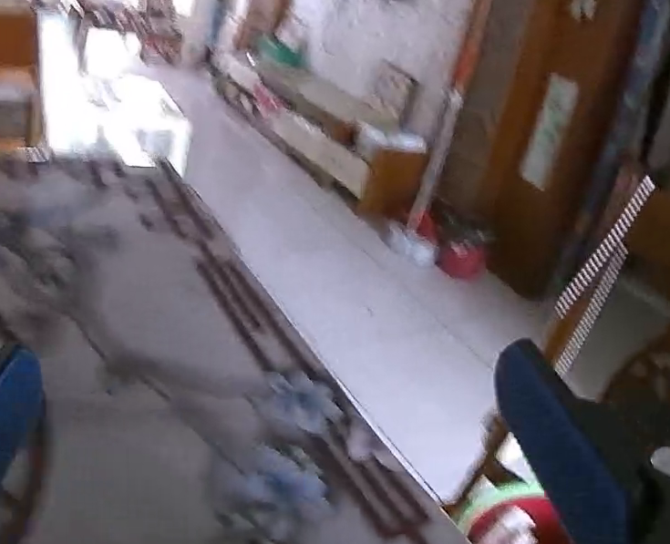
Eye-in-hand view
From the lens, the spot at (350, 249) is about 2.38 m away.
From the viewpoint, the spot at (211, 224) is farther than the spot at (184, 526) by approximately 0.34 m.
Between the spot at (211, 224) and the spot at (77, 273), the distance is 0.19 m.
